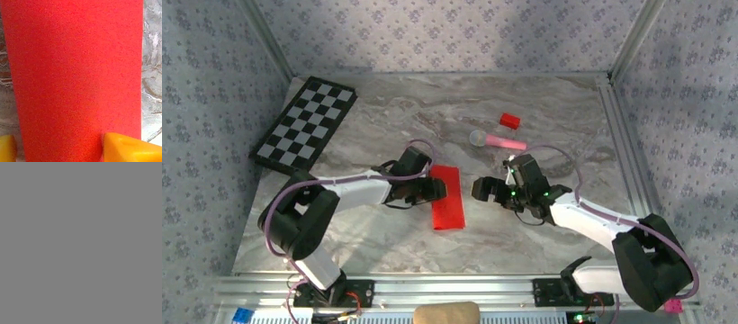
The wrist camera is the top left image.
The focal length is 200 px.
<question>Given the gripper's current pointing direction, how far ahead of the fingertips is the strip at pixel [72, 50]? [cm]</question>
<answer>1.1 centimetres forward.</answer>
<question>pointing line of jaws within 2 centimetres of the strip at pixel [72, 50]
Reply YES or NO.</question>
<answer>NO</answer>
